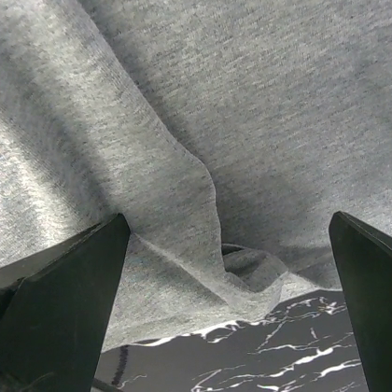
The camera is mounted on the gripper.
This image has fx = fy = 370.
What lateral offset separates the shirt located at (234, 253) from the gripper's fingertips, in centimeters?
Roughly 0.4 cm right for the shirt located at (234, 253).
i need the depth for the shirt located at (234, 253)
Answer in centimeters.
It's 15.8 cm away.
